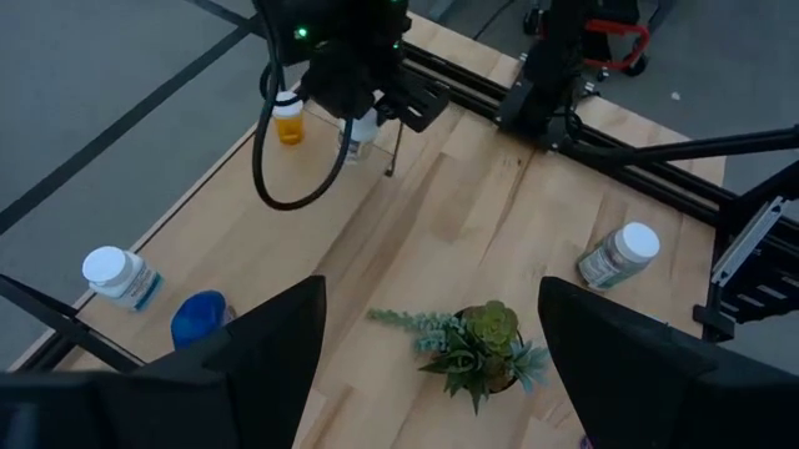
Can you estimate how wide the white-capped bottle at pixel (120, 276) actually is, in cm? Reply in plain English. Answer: To fit around the white-capped bottle at pixel (120, 276), the fingers should spread 5.1 centimeters.
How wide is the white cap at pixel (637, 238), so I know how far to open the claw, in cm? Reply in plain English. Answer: To fit around the white cap at pixel (637, 238), the fingers should spread 5.0 centimeters.
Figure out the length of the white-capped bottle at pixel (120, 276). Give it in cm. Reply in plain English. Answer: Lengthwise, the white-capped bottle at pixel (120, 276) comes in at around 8.1 centimeters.
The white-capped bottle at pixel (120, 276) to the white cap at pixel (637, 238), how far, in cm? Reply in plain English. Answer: The white-capped bottle at pixel (120, 276) and the white cap at pixel (637, 238) are 59.7 centimeters apart.
